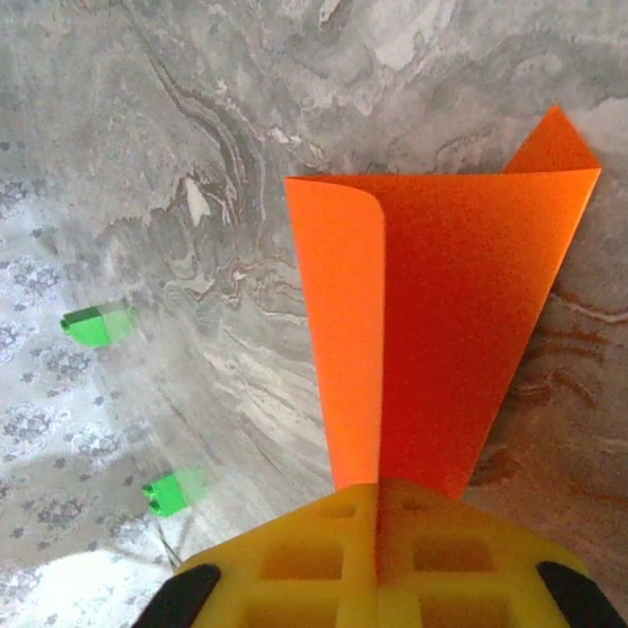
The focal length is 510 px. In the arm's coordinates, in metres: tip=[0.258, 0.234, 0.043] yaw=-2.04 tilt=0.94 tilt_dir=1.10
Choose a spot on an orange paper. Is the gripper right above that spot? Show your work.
Orange paper: at (430, 269)
Spot straight below the gripper: (439, 471)
Gap right in the picture: about 0.001 m
Gap up in the picture: about 0.044 m
Picture right, in the arm's axes = (cos(yaw), sin(yaw)) = (cos(-2.04), sin(-2.04)) = (-0.452, -0.892)
Picture up, in the arm's axes = (-sin(yaw), cos(yaw)) = (0.892, -0.452)
Move = gap right * picture right + gap up * picture up = 0.001 * (-0.452, -0.892) + 0.044 * (0.892, -0.452) = (0.039, -0.021) m
Goal = tip + move = (0.258, 0.234) + (0.039, -0.021) = (0.297, 0.213) m
Distance to move = sqrt(0.039^2 + (-0.021)^2) = 0.044 m
Lined up (within 0.02 m)? 0.044 >= 0.02, so no
